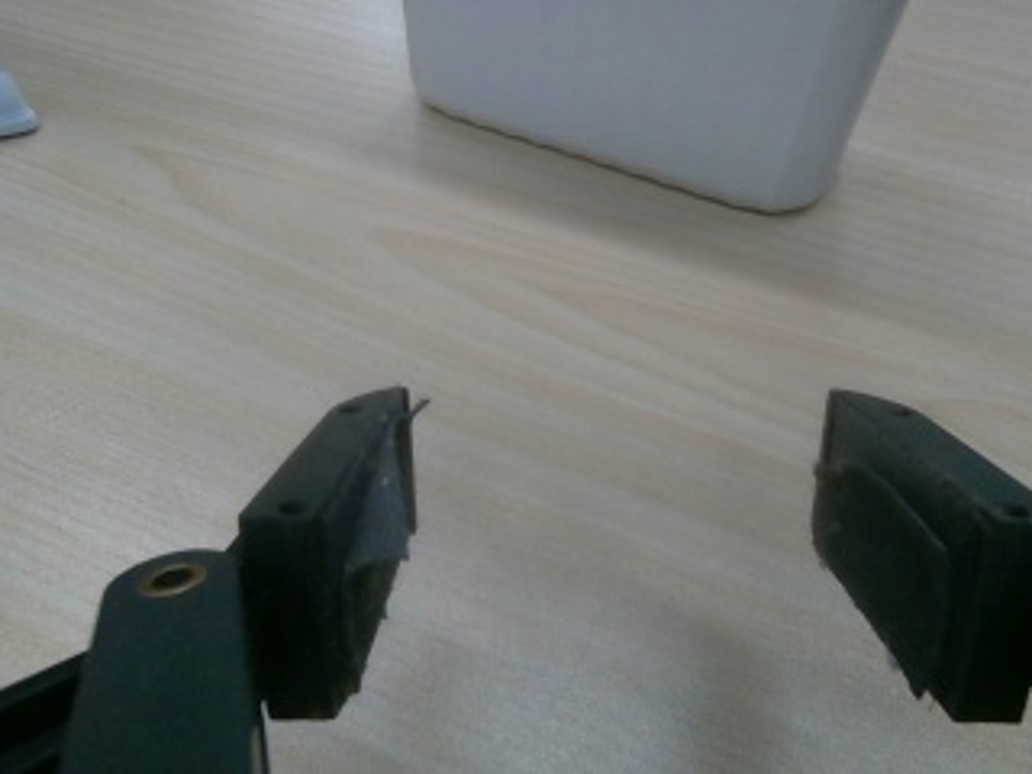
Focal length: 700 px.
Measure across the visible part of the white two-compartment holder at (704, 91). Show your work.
True size ≈ 13.6 cm
Edges: (430, 106), (859, 106)
Size in pixels = 859 - 430 = 429 px
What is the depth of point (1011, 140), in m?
0.257
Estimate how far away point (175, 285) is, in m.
0.178
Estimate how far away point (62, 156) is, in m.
0.213
